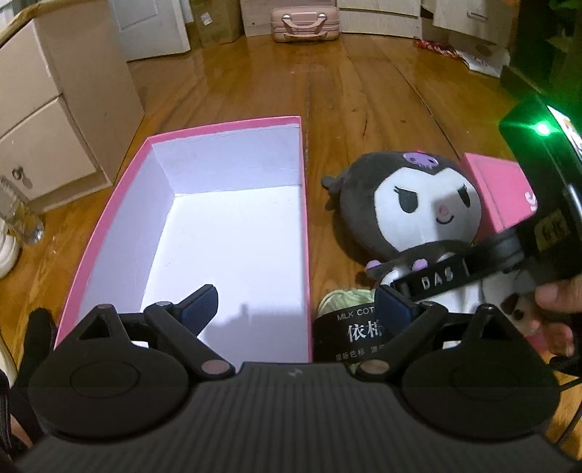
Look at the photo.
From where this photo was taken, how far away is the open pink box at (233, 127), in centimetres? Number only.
31.0
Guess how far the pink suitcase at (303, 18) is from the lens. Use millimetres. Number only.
807
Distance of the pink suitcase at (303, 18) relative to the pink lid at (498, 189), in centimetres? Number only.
95.2
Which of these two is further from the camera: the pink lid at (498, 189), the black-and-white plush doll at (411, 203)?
pink lid
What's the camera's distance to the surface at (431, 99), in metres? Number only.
0.547
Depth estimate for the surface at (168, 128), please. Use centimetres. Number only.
53.0
